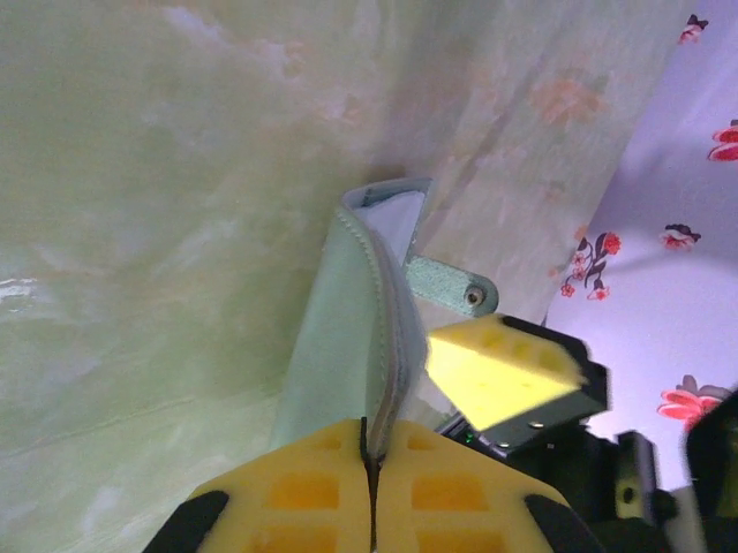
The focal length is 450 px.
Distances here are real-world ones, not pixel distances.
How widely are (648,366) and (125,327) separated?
0.72 meters

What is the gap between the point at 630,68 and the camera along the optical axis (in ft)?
1.32

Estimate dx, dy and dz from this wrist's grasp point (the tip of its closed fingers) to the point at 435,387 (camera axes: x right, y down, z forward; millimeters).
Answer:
(53, 62, 278)

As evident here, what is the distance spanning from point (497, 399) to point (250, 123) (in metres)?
0.14

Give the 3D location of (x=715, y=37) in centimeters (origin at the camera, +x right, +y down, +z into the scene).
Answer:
(44.2, -30.5, 57.4)

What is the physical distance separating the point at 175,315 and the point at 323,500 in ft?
0.29

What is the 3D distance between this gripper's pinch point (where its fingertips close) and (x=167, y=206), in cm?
7.4

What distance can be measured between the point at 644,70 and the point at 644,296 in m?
0.34

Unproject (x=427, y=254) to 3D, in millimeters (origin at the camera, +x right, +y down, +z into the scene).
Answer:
(32, -12, 246)

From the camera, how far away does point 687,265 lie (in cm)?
61.5

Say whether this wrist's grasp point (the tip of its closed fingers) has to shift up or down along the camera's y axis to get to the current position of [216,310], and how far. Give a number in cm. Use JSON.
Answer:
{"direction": "up", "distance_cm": 1.9}

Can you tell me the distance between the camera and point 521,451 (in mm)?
207

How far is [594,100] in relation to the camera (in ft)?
1.18

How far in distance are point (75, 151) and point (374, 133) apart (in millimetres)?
100

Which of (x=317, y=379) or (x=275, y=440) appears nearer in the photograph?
(x=317, y=379)

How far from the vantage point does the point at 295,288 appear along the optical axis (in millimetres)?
171

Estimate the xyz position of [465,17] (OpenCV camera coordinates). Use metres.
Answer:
(0.038, -0.102, 0.178)

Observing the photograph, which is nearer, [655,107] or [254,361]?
[254,361]

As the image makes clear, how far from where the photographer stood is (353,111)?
15.3 cm

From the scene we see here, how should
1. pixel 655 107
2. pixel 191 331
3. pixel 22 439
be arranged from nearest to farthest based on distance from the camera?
1. pixel 22 439
2. pixel 191 331
3. pixel 655 107

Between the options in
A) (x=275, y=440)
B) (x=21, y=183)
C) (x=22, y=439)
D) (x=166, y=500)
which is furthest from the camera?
(x=275, y=440)

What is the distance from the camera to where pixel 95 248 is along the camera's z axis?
10.6 cm

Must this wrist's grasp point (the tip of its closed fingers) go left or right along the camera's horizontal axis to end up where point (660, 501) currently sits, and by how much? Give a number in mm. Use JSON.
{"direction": "right", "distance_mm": 101}

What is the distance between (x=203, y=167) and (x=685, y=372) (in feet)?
2.38

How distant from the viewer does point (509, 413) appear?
0.19 metres

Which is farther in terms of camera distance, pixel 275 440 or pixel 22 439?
pixel 275 440

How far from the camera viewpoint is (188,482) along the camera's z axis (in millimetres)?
173
